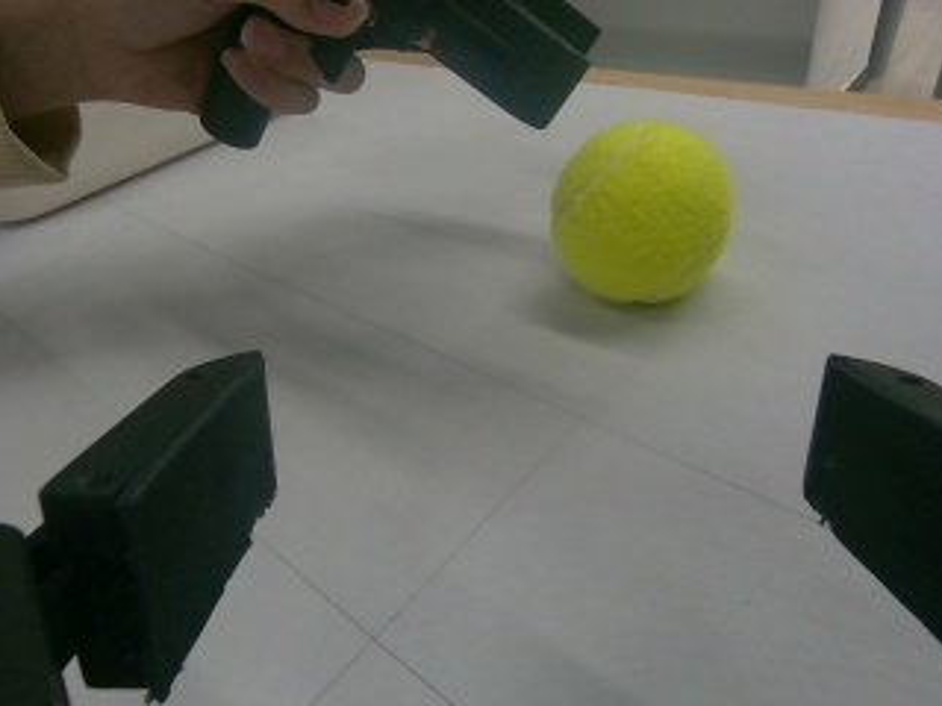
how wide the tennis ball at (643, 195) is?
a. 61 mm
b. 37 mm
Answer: a. 61 mm
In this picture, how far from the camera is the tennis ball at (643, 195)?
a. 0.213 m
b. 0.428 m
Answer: a. 0.213 m
